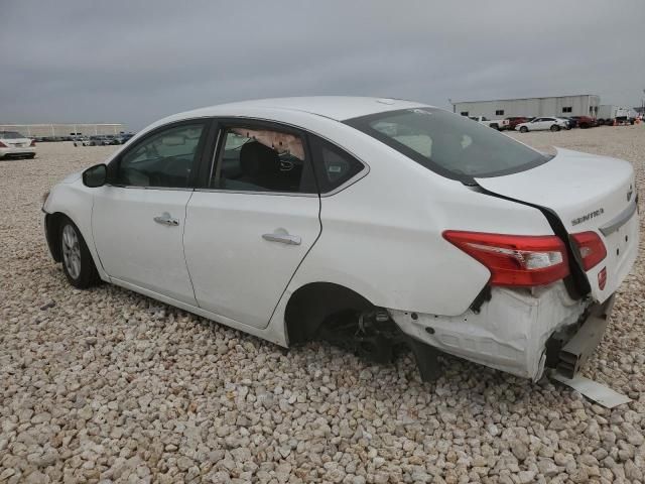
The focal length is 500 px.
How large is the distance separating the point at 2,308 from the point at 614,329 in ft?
15.3

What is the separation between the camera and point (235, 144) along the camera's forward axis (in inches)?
119

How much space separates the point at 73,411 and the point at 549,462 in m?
2.38

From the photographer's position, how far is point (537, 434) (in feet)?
7.62

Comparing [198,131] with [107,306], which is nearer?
[198,131]

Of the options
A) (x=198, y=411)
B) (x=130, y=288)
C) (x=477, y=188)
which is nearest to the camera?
(x=477, y=188)

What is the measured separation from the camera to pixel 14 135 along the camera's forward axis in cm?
2188

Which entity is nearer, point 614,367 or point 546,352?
point 546,352

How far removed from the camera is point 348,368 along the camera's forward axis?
9.68 feet

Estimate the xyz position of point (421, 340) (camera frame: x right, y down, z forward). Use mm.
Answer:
(465, 460, 2326)

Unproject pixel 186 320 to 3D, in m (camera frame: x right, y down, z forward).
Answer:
(-1.00, 0.58, 3.68)

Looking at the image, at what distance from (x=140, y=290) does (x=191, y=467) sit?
179 centimetres

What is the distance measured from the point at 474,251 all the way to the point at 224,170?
1.65 metres

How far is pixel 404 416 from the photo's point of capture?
2512 mm

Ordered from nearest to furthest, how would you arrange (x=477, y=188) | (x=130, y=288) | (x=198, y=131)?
1. (x=477, y=188)
2. (x=198, y=131)
3. (x=130, y=288)

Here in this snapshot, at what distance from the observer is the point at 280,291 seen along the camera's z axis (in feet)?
8.92

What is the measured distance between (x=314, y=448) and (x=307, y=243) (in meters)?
0.98

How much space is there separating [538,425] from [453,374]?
1.79 ft

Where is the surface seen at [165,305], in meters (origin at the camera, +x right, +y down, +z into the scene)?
(-1.26, 0.51, 3.98)

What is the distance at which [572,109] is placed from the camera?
5500 cm

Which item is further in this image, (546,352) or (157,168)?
(157,168)

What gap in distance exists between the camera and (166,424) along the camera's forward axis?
8.36 ft

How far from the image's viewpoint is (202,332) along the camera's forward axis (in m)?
3.50
